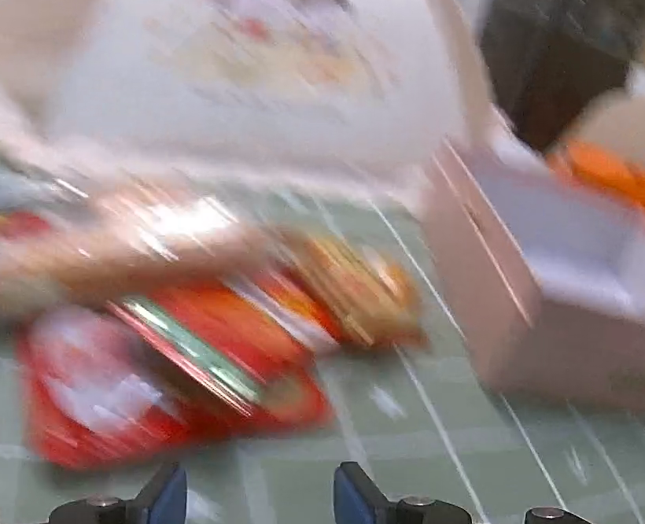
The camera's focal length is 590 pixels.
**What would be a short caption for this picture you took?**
Shiny packets beside an open pink box

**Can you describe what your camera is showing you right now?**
The view is blurry, with a pile of shiny packets in red, gold and other colours lying on a green cloth with white lines. An open pink box with a pale interior stands to the right, with something orange behind it, and a large pale panel with a faint printed picture is at the back. Parts of my dark gripper show along the bottom edge.

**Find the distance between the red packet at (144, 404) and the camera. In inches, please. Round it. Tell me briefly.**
Somewhere near 8 in.

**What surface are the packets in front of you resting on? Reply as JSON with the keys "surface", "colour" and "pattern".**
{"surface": "cloth", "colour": "green", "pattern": "white lines"}

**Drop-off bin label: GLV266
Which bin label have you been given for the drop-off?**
The drop-off bin label is GLV266.

